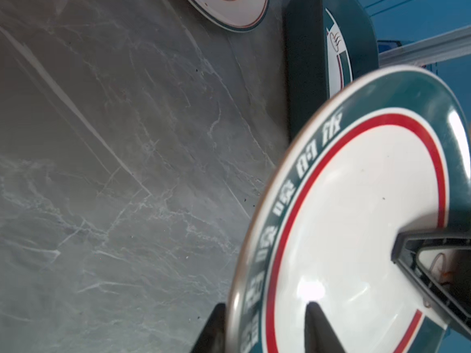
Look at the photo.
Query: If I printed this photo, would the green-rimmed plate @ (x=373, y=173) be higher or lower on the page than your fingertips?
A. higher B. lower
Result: A.
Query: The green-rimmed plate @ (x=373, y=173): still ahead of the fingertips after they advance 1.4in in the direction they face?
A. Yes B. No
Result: A.
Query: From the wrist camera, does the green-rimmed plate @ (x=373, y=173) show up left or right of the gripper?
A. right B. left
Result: A.
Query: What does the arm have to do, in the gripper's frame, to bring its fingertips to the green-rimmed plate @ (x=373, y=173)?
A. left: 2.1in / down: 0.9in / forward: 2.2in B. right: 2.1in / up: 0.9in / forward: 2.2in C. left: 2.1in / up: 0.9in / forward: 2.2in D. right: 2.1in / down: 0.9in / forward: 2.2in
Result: B.
